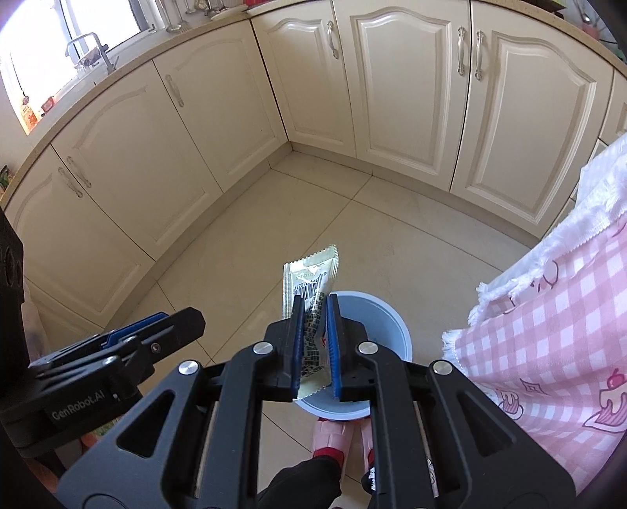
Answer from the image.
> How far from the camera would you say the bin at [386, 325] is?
450 mm
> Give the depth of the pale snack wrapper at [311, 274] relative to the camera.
132 mm
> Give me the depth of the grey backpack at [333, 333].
I don't see the grey backpack anywhere in the frame.
